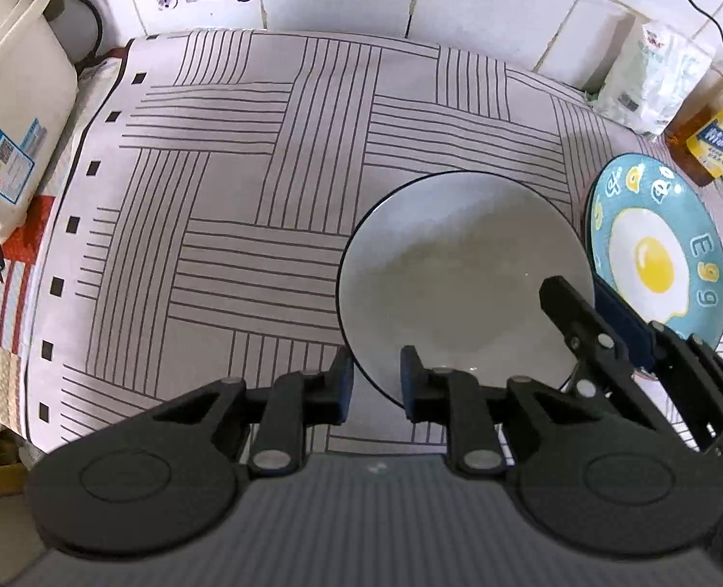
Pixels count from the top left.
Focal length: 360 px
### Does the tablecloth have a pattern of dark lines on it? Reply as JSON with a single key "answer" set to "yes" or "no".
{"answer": "yes"}

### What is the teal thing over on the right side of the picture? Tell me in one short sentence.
It is a round plate decorated with a fried egg.

### Who's closer to the camera, the white plate near (461, 273) or the point at (629, 98)?
white plate near (461, 273)

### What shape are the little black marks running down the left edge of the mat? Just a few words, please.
Small squares

### How far does the point at (364, 245) lie from the point of view of this shot in centimeters?
16.0

